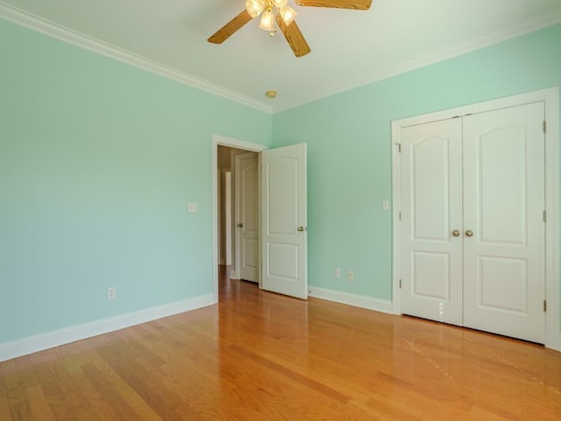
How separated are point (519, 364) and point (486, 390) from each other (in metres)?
0.55

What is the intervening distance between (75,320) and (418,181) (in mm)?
3588

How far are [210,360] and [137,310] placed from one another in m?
1.24

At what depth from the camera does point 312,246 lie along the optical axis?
4021 millimetres

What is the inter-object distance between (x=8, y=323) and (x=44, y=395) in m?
0.84

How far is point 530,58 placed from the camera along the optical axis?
7.94 feet

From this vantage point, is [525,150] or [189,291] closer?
[525,150]

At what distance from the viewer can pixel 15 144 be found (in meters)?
2.42

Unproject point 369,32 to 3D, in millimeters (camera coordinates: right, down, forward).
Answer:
(785, -1569, 2537)

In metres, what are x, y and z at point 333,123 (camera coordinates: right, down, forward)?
(0.70, -1.12, 3.76)

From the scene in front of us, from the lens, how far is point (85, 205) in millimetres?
2761

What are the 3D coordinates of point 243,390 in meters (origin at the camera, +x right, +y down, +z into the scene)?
(-0.24, 1.17, 1.90)

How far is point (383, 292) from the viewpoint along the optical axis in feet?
10.9

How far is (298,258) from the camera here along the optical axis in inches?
154

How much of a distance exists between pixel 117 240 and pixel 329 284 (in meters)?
2.52

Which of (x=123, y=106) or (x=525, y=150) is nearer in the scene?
(x=525, y=150)

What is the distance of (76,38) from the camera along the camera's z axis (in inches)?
106

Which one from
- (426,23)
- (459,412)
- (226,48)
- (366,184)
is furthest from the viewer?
(366,184)

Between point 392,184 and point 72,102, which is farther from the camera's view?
point 392,184

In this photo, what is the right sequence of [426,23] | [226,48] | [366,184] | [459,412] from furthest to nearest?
[366,184], [226,48], [426,23], [459,412]

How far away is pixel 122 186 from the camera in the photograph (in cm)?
300

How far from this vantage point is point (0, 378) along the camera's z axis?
2113 millimetres

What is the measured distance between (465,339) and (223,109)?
12.2 feet
